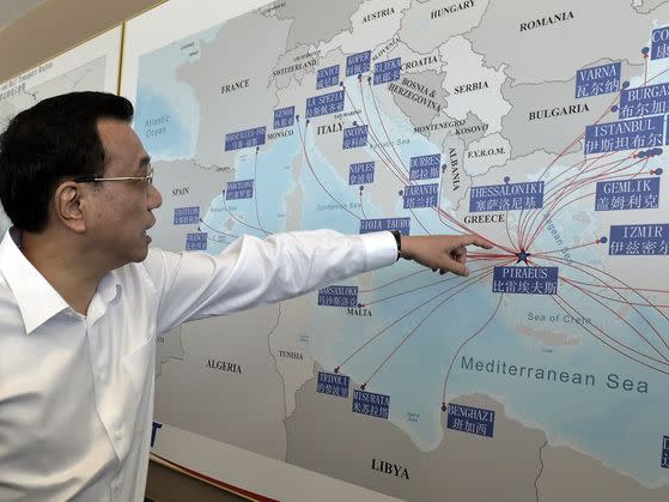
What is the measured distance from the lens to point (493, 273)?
116cm

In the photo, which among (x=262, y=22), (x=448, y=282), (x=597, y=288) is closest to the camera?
(x=597, y=288)

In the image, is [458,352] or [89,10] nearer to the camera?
[458,352]

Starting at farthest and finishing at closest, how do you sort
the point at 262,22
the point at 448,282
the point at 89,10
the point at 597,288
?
the point at 89,10, the point at 262,22, the point at 448,282, the point at 597,288

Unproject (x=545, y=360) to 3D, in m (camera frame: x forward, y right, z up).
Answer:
(1.08, 0.37, -0.19)

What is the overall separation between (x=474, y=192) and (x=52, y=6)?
2441mm

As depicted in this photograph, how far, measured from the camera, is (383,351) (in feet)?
4.34

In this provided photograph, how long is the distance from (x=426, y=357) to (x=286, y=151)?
0.65 m

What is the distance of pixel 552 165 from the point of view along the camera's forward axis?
43.2 inches

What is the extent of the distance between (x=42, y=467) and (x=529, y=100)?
1.07 metres

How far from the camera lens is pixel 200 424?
1743mm

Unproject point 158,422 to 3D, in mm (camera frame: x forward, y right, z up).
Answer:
(1900, -557, -542)

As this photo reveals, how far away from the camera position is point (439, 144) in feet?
4.08

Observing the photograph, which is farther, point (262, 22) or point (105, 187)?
point (262, 22)

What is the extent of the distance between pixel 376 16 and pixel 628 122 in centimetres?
62

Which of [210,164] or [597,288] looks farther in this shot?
[210,164]

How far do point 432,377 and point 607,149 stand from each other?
0.54m

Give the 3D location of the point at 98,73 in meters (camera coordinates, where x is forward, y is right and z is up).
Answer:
(2.33, -0.92, 0.69)

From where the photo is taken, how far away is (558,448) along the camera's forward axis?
1.06 metres

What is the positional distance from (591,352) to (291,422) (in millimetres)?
745

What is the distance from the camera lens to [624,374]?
100 centimetres

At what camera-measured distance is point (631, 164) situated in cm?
101

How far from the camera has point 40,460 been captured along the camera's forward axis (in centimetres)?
99
